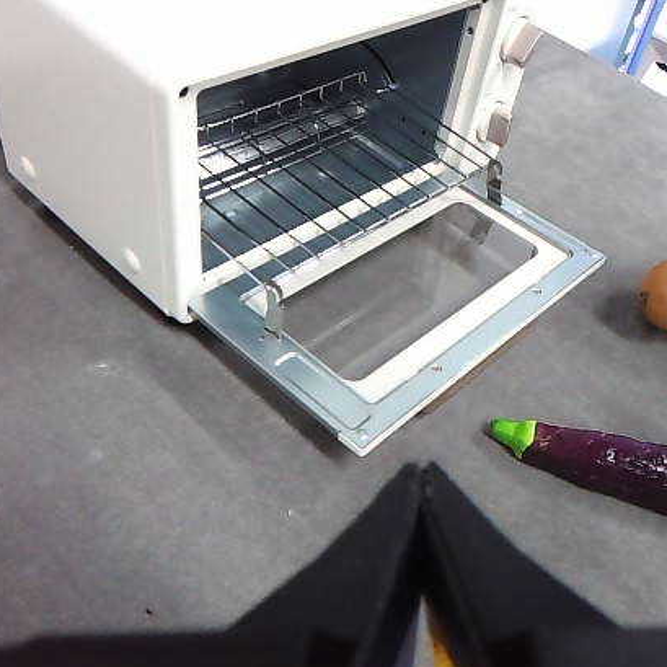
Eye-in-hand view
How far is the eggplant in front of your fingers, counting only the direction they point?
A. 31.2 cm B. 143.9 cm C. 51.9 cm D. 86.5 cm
A.
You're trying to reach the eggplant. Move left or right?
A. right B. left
A.
